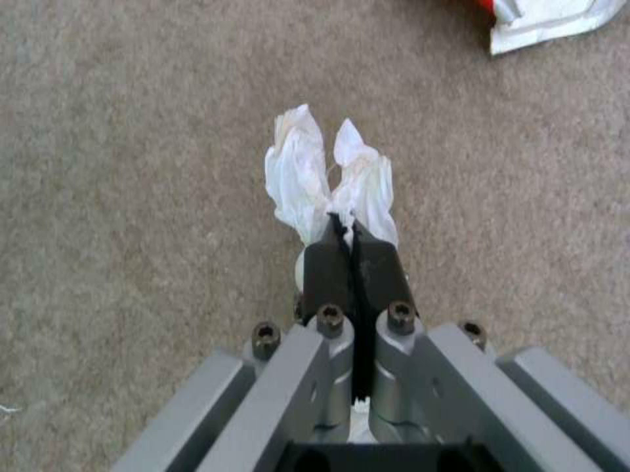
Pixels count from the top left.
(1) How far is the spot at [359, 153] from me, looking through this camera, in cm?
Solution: 14.7
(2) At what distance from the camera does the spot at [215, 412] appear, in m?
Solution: 0.065
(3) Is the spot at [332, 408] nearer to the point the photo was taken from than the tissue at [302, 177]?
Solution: yes
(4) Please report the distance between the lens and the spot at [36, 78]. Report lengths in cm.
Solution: 18.8
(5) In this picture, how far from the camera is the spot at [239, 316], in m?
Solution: 0.145
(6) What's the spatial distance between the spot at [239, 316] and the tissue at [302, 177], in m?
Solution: 0.055
